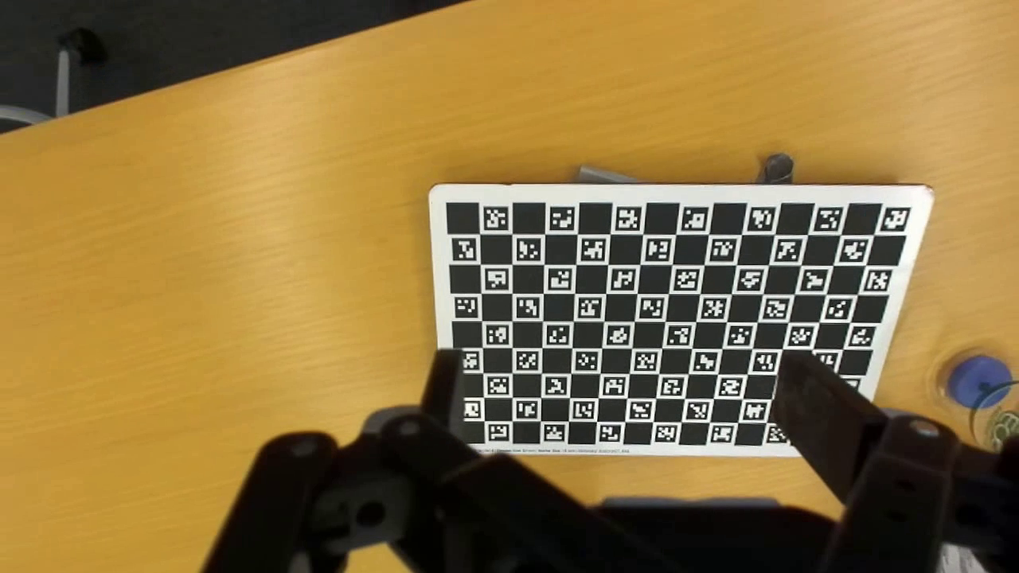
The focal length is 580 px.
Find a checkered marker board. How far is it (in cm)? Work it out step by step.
Location: (631, 295)
Endpoints: (436, 319), (894, 320)
Size in pixels = sqrt((894 - 436)^2 + (320 - 319)^2) = 458 px
Physical size: about 29.8 cm
Distance from the camera = focal length * physical size / size in pixels = 580 * 29.8 / 458 = 37.7 cm
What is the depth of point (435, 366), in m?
0.143
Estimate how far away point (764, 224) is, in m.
0.353
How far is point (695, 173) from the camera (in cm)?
36.2
